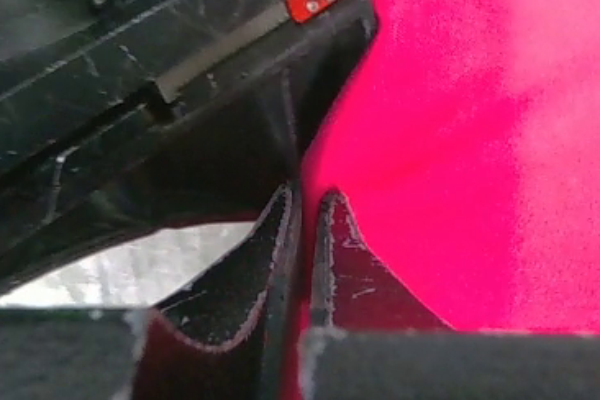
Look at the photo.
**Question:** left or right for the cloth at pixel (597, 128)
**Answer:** right

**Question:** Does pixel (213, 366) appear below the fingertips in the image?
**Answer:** yes

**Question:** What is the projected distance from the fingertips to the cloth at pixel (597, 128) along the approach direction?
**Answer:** 2.6 cm

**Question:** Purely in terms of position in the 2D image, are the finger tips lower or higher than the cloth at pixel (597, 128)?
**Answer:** lower

